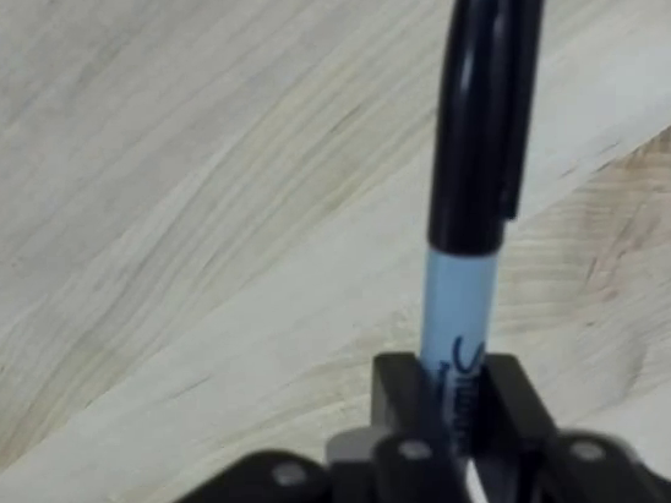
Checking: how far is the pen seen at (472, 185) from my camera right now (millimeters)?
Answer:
Around 145 millimeters
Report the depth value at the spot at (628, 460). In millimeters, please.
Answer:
Around 128 millimeters
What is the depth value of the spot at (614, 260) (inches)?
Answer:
Around 11.8 inches
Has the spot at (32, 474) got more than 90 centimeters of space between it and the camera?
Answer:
No
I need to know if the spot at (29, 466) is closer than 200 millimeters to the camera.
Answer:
No
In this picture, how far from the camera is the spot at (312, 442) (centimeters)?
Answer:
Around 34.6 centimeters
